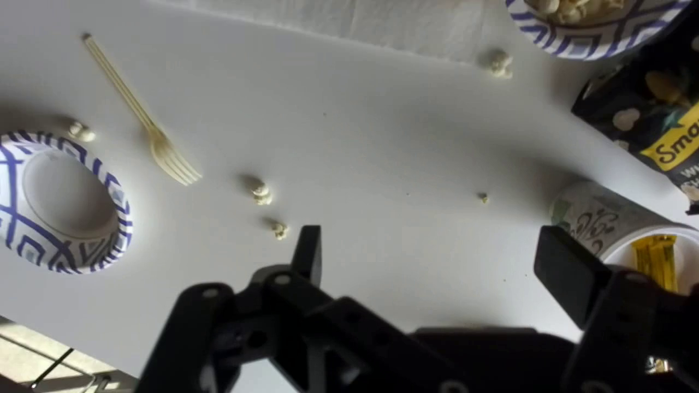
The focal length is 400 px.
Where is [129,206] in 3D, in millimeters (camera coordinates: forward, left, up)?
(391, 217, -8)

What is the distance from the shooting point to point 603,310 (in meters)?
0.094

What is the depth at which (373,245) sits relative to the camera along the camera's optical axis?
427mm

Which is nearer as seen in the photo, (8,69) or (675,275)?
(675,275)

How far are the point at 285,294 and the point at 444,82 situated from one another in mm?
293

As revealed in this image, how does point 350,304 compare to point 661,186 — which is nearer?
point 350,304

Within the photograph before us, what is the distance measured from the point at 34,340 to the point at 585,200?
6.377ft

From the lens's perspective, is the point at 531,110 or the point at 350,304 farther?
the point at 531,110

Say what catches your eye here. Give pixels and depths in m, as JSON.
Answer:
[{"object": "cup", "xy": [587, 216], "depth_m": 0.331}, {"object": "packet", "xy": [655, 259], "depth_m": 0.295}]

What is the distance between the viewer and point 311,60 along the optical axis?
351mm

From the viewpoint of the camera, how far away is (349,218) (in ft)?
1.362

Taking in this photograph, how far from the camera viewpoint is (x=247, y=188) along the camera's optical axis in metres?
0.407

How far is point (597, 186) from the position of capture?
0.371 m

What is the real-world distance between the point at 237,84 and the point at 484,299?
34.3 centimetres

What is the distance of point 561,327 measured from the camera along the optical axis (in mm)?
456

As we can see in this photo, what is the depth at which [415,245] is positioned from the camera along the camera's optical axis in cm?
42.5

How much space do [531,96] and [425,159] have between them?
10.7 centimetres

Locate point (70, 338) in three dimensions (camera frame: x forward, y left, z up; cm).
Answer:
(51.3, 36.0, -18.0)
